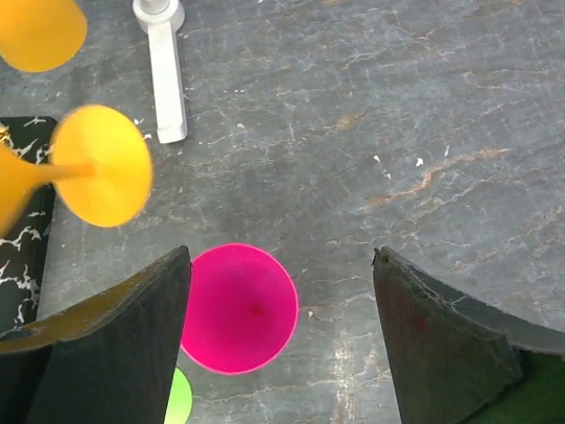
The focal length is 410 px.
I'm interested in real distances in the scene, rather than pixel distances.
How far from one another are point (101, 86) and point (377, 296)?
18.82 inches

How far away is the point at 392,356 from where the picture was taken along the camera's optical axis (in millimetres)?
127

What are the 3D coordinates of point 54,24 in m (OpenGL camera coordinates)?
(-0.196, 0.161, -0.351)

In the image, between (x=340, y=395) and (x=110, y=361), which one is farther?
(x=340, y=395)

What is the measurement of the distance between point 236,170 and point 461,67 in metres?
0.29

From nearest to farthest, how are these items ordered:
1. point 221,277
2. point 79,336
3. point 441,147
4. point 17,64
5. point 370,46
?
point 79,336 < point 221,277 < point 17,64 < point 441,147 < point 370,46

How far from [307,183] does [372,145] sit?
86mm

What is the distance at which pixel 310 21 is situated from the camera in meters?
0.51

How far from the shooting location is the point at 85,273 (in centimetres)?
44.4

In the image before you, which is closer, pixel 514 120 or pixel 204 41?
pixel 514 120

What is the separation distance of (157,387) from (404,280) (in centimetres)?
7.4

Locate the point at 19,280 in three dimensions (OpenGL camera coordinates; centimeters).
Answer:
(-27.7, -7.2, -42.7)

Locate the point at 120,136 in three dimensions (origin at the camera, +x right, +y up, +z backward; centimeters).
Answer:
(-9.3, 4.4, -23.5)

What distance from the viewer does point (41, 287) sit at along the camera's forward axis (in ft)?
1.45

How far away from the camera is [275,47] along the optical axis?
50.2 centimetres

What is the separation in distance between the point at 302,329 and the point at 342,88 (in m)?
0.28

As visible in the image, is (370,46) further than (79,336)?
Yes

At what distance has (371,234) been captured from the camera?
0.43 metres

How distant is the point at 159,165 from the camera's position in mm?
471

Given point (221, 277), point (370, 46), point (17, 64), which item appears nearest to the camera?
point (221, 277)

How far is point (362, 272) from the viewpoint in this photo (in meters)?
0.43

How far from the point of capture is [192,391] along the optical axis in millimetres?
406

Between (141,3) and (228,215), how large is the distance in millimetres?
279
